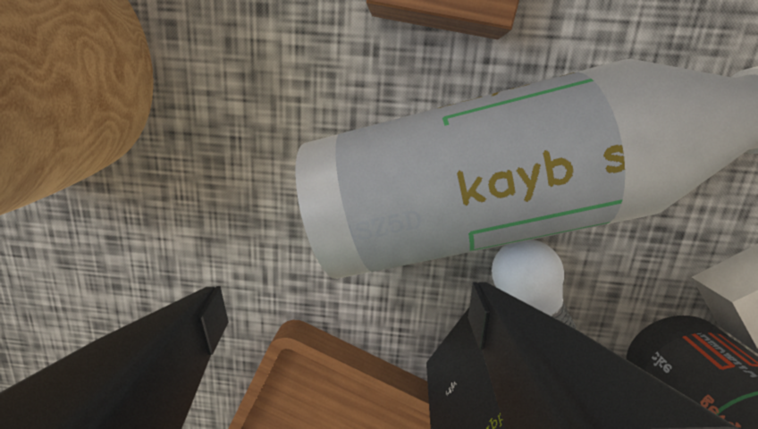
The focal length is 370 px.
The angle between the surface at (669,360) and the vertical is 0°.
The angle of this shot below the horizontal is 73°.
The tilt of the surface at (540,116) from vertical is 50°.
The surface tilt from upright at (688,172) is 60°.
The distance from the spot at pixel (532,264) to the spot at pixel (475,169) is 6.2 cm.
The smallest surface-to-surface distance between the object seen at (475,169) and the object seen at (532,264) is 1.0 cm.
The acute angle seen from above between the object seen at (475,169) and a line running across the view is 14°.
